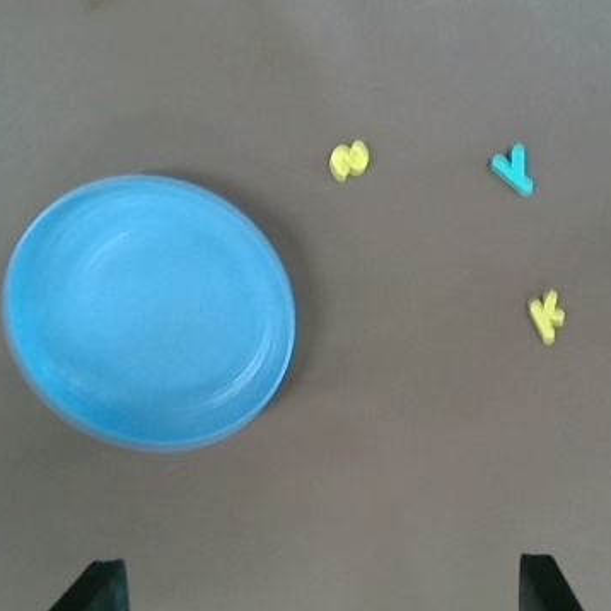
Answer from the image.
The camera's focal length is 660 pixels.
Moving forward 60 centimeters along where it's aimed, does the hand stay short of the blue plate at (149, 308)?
No.

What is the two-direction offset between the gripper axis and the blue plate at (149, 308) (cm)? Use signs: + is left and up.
14.7, 4.3

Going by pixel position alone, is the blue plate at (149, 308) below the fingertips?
No.

